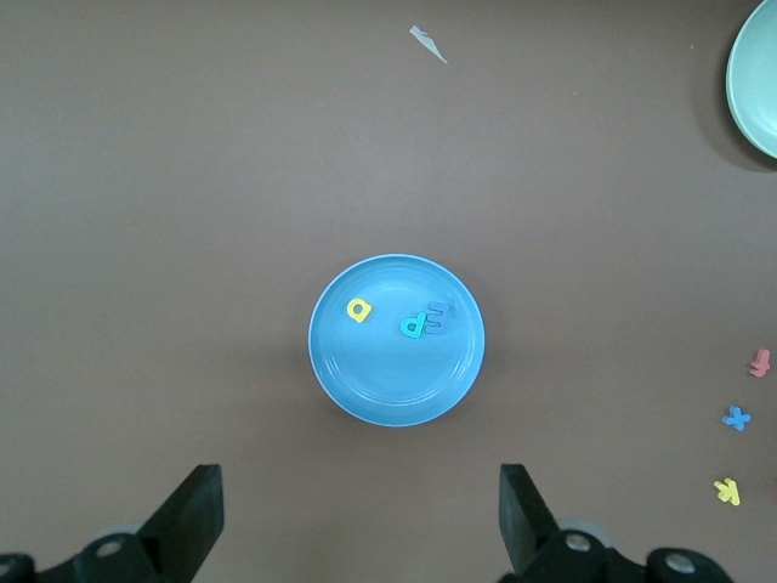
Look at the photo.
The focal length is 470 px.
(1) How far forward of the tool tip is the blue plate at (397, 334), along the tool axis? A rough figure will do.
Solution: 38 cm
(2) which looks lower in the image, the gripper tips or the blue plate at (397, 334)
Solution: the gripper tips
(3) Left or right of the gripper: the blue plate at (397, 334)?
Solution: right
